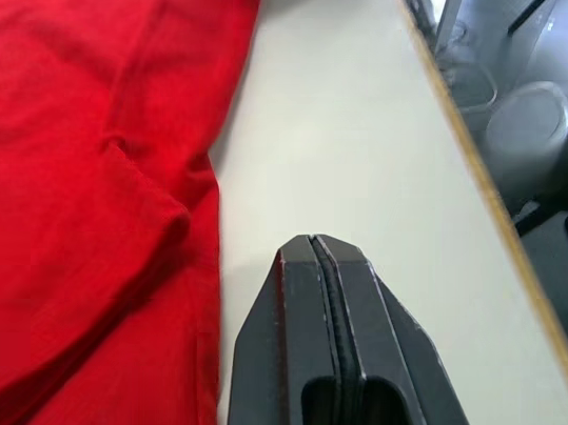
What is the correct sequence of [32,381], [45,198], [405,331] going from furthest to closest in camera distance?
[45,198], [32,381], [405,331]

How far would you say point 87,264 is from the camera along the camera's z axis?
0.135 m

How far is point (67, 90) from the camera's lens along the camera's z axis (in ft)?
0.661

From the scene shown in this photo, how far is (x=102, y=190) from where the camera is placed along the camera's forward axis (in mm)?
157

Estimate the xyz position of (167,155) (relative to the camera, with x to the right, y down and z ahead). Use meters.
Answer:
(-0.048, -0.023, 0.167)

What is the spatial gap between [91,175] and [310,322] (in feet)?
0.436

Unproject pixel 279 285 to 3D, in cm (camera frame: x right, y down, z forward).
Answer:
(-0.1, 1.3, 7.1)

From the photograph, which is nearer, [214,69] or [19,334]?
[19,334]

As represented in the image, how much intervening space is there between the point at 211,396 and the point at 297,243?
0.173 ft

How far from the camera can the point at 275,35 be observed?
0.748 feet

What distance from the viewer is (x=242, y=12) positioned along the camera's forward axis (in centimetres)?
23.9

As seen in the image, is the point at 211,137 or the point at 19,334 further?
the point at 211,137

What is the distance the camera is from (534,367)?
0.117 m

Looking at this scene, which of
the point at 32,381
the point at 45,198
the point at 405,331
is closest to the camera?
the point at 405,331

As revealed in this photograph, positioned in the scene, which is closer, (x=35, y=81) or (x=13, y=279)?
(x=13, y=279)

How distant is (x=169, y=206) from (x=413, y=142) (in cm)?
10.2

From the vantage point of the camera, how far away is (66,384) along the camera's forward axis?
111mm

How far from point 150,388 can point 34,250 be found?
0.071m

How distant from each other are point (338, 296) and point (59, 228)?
0.120m

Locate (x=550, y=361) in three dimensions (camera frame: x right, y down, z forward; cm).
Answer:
(7.5, 4.2, 11.8)

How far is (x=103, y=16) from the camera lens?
9.74 inches

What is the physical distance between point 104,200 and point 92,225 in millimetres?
12

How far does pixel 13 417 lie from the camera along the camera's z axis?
108mm
